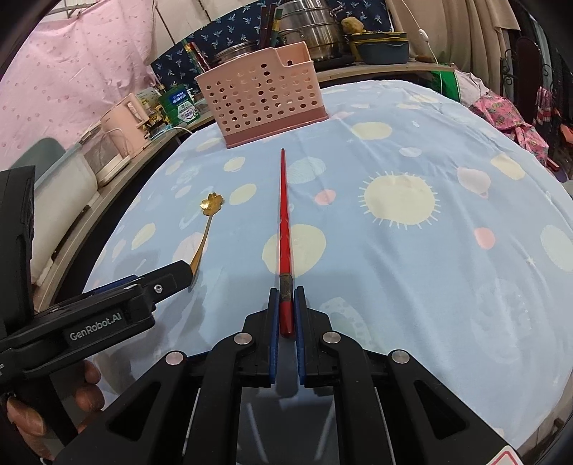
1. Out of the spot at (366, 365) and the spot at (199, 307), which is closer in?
The spot at (366, 365)
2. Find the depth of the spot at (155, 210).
298 mm
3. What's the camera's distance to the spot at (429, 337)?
89 mm
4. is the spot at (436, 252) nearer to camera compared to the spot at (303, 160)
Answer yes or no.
Yes
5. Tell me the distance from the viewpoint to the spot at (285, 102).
303 mm
